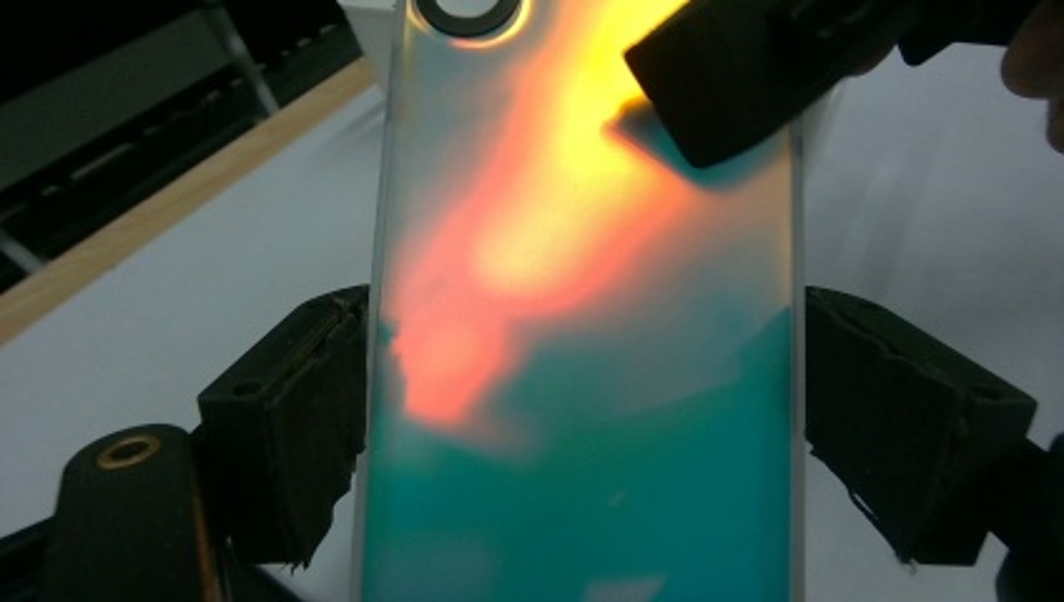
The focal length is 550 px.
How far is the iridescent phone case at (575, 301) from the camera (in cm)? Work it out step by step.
True size ≈ 6.4 cm
Endpoints: (375, 301), (794, 301)
Apparent size = 794 - 375 = 419 px
Depth = focal length · true size / apparent size = 550 · 6.4 / 419 = 8.4 cm
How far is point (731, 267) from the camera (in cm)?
8.4
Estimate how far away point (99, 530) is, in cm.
4.8
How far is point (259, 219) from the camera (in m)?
0.35
